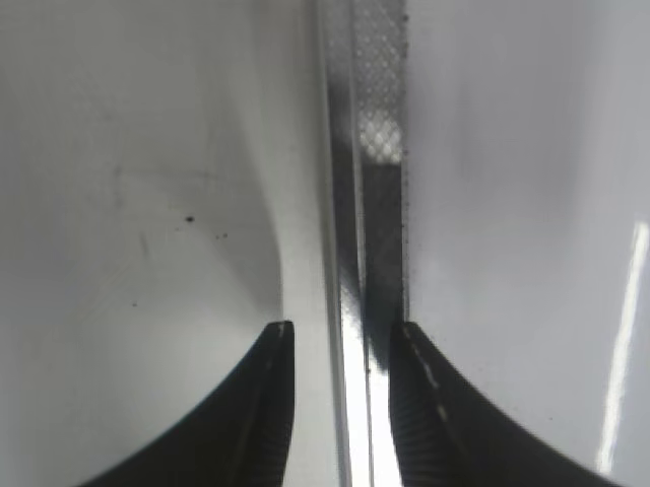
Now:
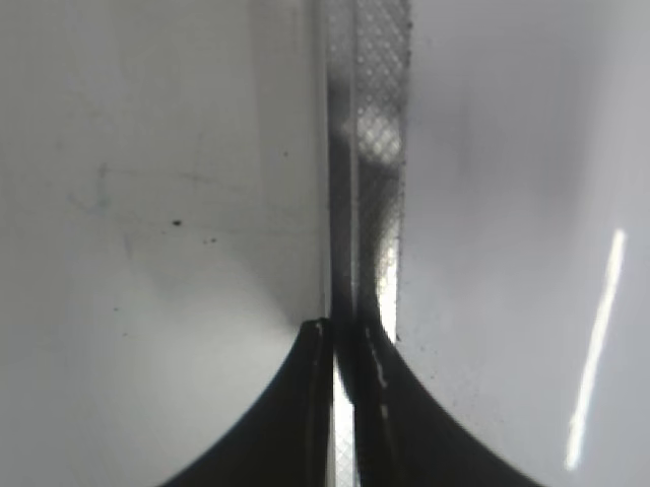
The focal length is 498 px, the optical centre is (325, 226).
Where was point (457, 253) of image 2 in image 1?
[463, 243]
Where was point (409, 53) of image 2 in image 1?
[406, 45]
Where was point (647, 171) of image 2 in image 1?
out of view
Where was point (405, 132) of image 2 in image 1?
[405, 122]
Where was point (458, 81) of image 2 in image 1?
[459, 74]
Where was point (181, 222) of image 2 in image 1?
[193, 218]
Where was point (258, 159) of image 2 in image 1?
[267, 155]
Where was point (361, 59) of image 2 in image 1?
[359, 52]
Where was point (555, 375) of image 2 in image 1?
[566, 366]
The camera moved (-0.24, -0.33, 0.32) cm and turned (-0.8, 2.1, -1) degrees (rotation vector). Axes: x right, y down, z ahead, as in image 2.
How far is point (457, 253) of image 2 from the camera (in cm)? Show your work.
Match in image 1: (463, 243)
Lens distortion: small
Without the rotation = (463, 243) rotated by (0.8, -2.1, 1) degrees = (443, 238)
Disparity in y = 238 − 253 = -15 px
Pixels from centre = 238 − 226 = 12 px
Depth = (focal length × move down − pixels from centre × move ahead) / disparity = (498 × (-0.33) − 12 × 0.32) / (-15) = (-164.34 − 3.84) / (-15) = -168.18 / (-15) = 11.2 cm
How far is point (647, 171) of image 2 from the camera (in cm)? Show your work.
Match in image 1: out of view, so can't triangulate
Depth by eye ≈ 11.8 cm
